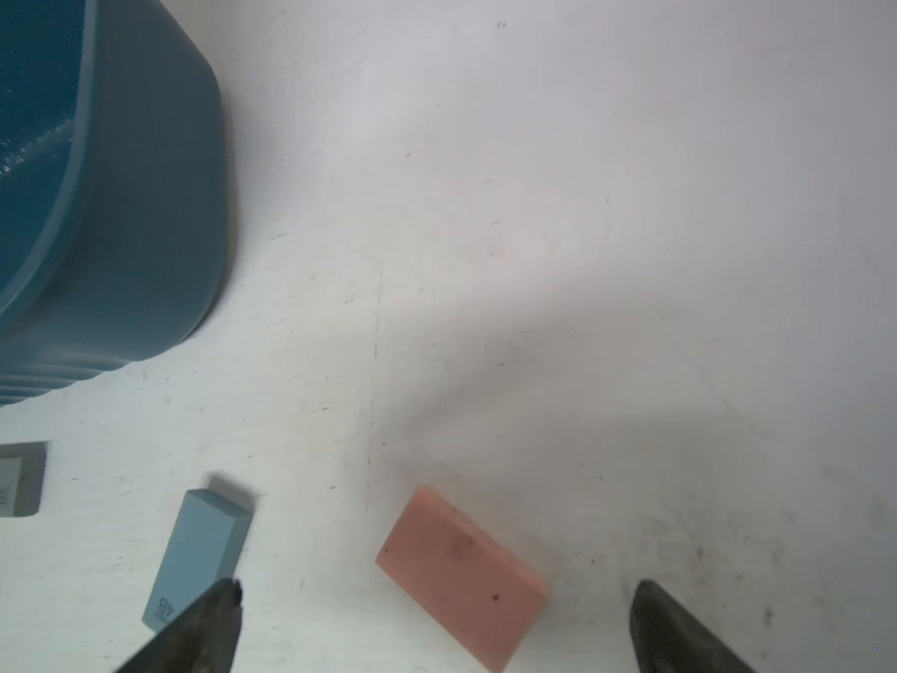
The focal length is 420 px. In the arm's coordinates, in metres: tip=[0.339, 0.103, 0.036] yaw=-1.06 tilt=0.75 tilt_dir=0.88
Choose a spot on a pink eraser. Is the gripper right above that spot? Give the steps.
Pink eraser: pixel (462, 578)
Spot straight below the gripper: (454, 581)
Error right in the image ≈ 0.003 m
Error up in the image ≈ 0.001 m
Image right, in the arm's axes = (cos(yaw), sin(yaw)) = (cos(-1.06), sin(-1.06)) = (0.489, -0.872)
Image up, in the arm's axes = (-sin(yaw), cos(yaw)) = (0.872, 0.489)
Move = error right · image right + error up · image up = 0.003 · (0.489, -0.872) + 0.001 · (0.872, 0.489) = (0.002, -0.002) m
Target = tip + move = (0.339, 0.103) + (0.002, -0.002) = (0.341, 0.101) m
Distance to move = √(0.002² + (-0.002)²) = 0.003 m
Lined up (within 0.02 m)? 0.003 < 0.02, so yes
